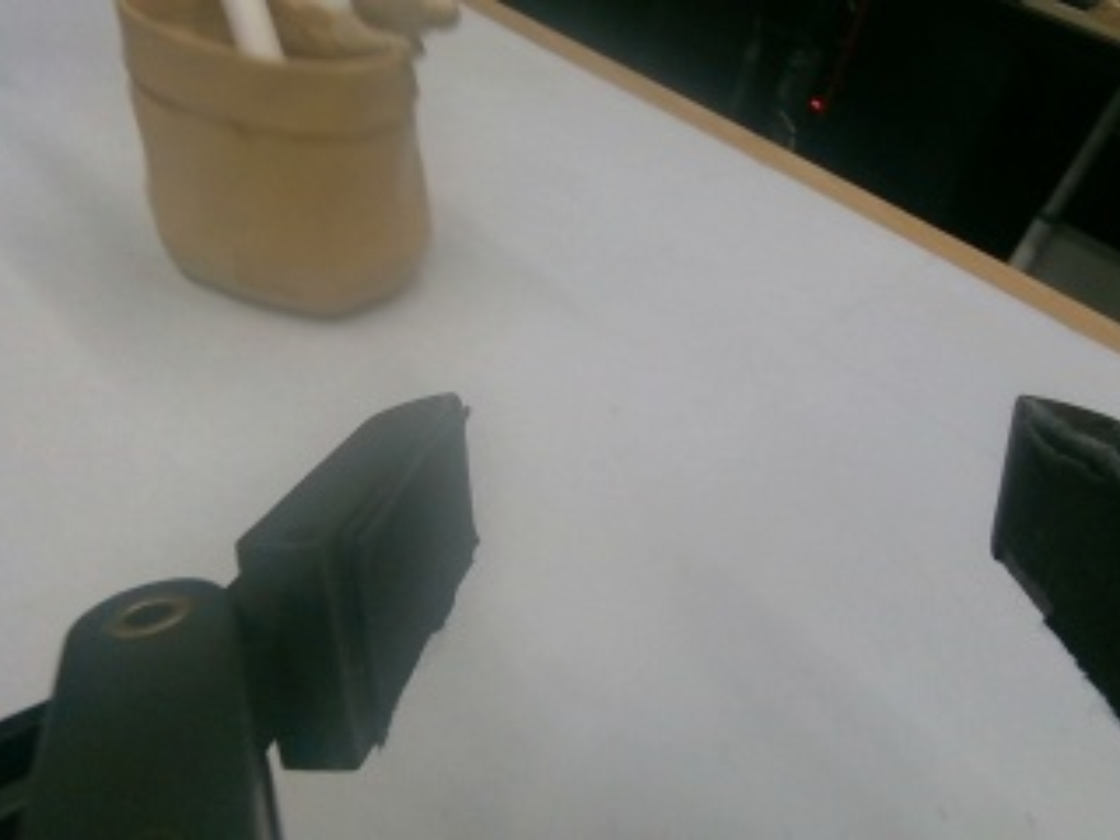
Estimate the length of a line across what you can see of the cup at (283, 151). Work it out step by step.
True size ≈ 7.6 cm
Edge pixels: (145, 166), (413, 137)
Size in pixels = sqrt((413 - 145)^2 + (166 - 137)^2) = 270 px
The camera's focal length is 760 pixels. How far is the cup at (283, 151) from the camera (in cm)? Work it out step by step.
Distance = focal length * true size / size in pixels = 760 * 7.6 / 270 = 21.4 cm
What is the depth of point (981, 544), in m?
0.241
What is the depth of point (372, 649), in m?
0.069
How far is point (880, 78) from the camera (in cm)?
182.2
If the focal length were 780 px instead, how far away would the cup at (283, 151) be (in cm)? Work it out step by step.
Distance = focal length * true size / size in pixels = 780 * 7.6 / 270 = 22.0 cm
